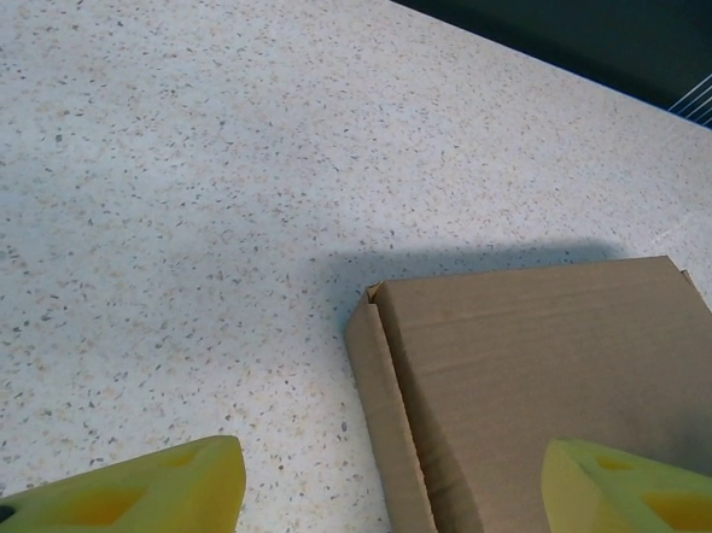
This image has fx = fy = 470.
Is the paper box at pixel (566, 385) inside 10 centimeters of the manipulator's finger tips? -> No.
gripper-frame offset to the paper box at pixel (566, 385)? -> Right 9.7 centimeters, down 9.4 centimeters, forward 14.2 centimeters.
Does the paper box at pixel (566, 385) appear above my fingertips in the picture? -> Yes.
